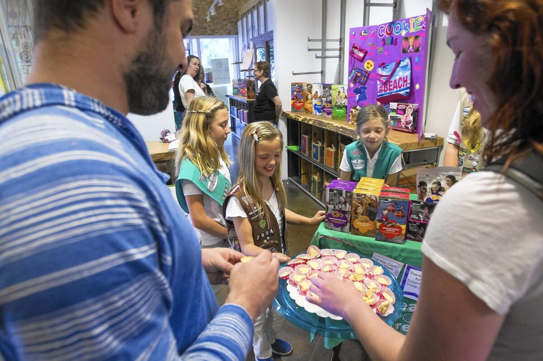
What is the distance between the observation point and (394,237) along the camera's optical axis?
5.36ft

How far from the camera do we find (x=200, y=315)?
2.27 ft

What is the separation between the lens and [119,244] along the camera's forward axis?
0.42 m

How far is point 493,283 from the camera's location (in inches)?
18.0

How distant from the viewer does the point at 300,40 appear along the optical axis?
4.88m

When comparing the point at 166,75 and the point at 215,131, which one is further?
the point at 215,131

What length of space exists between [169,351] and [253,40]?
6.98 metres

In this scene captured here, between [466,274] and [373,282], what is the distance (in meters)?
0.89

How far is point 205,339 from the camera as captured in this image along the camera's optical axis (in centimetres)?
61

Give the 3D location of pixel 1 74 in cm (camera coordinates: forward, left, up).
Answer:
(230, 206, 81)

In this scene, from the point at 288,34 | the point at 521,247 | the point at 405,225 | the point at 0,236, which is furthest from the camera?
the point at 288,34

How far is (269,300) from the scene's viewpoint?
79cm

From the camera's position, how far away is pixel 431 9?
2.98m

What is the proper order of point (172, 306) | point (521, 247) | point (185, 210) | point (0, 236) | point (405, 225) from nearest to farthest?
point (0, 236)
point (521, 247)
point (172, 306)
point (405, 225)
point (185, 210)

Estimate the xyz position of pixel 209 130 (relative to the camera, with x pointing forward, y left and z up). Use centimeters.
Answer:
(206, 43, 34)

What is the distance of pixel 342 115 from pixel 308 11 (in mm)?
2022

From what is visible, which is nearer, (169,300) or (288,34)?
(169,300)

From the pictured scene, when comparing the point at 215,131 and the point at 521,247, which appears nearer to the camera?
the point at 521,247

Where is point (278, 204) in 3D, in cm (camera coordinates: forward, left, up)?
(192, -4, -15)

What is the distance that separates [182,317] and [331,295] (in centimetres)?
47

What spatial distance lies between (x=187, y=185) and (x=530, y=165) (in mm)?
1649

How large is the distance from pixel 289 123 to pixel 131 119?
96.5 inches

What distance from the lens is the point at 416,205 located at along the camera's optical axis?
1562mm
